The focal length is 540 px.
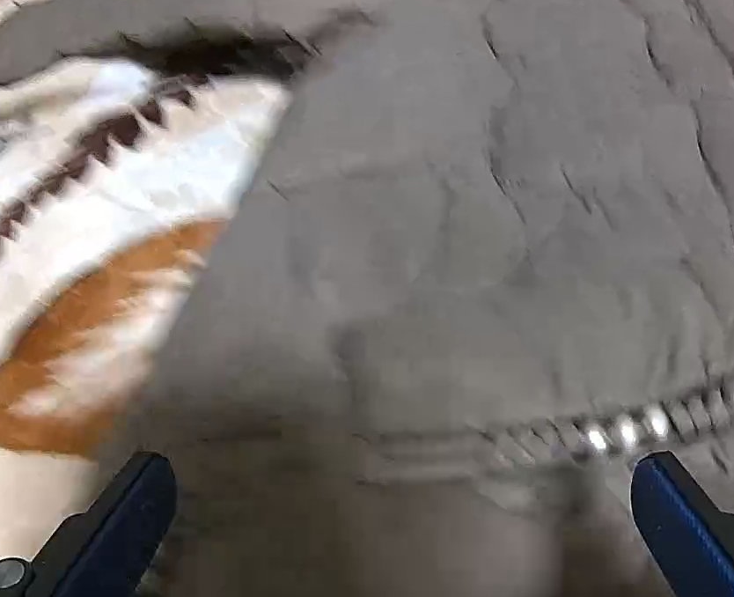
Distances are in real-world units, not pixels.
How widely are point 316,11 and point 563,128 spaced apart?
140 mm

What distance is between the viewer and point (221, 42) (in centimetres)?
26.1

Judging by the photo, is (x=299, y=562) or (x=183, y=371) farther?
(x=183, y=371)

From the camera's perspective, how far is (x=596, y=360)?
0.432 feet

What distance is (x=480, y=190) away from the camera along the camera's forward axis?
0.180 meters

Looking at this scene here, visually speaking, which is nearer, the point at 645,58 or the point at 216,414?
the point at 216,414

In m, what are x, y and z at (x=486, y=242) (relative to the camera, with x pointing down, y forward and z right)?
(-0.017, 0.164, 0.037)

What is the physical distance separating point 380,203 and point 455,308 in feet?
0.161

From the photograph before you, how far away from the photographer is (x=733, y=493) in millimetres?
105

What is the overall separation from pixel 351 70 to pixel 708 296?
0.589 ft

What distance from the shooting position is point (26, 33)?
355 mm

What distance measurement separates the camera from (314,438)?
0.418ft

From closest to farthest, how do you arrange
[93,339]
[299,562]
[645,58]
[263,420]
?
1. [299,562]
2. [263,420]
3. [93,339]
4. [645,58]

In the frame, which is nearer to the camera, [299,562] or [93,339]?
[299,562]

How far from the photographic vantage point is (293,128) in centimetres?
21.2

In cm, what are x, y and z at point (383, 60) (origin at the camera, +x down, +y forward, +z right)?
(-11.0, 23.3, 0.6)

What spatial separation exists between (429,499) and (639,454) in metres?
0.052

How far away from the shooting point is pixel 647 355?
0.427ft

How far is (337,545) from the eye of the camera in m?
0.111

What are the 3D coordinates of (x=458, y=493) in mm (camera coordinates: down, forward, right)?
(44, 116, 20)

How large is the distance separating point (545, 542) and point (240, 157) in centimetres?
21.3

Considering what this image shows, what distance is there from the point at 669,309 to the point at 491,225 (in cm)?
6.2

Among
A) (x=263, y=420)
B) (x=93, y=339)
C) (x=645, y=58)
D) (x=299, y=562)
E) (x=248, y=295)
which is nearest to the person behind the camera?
(x=299, y=562)
